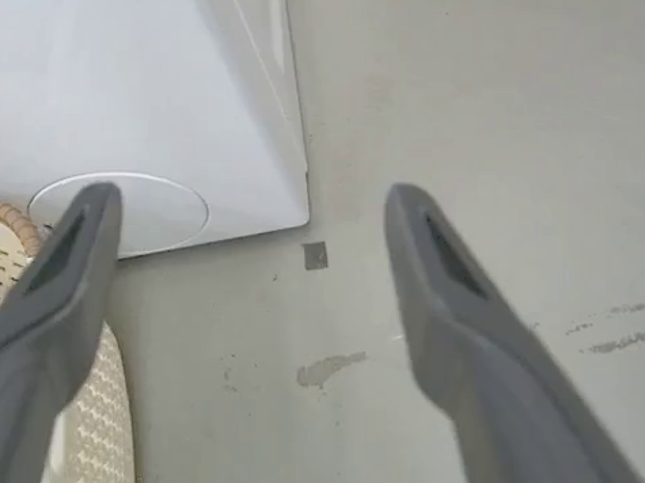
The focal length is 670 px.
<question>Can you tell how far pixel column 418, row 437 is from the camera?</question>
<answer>About 422 mm.</answer>
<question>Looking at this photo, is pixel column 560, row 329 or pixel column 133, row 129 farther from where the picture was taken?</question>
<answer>Pixel column 560, row 329.</answer>
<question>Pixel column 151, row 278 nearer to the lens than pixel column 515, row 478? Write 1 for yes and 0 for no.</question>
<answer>0</answer>
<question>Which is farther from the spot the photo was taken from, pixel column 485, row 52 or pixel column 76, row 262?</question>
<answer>Pixel column 485, row 52.</answer>
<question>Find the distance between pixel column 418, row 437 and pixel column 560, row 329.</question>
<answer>About 109 mm.</answer>
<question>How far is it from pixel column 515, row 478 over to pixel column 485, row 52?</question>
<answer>About 496 mm.</answer>
